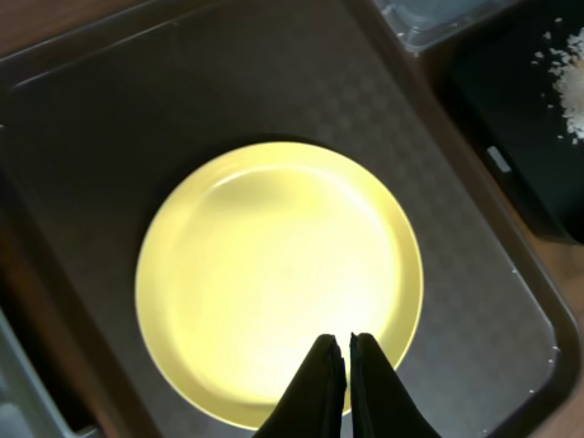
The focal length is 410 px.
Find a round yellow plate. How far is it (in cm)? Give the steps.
Position in the image: (279, 264)
Edge pixels: (142, 334), (405, 218)
Size in pixels = √((405 − 142)² + (334 − 218)²) = 287 px
True size ≈ 19.2 cm
Depth = focal length × true size / size in pixels = 410 × 19.2 / 287 = 27.4 cm
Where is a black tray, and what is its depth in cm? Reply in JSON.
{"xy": [577, 188], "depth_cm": 34.9}
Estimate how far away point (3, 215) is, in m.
0.256
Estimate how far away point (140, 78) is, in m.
0.289
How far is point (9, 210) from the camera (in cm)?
25.8
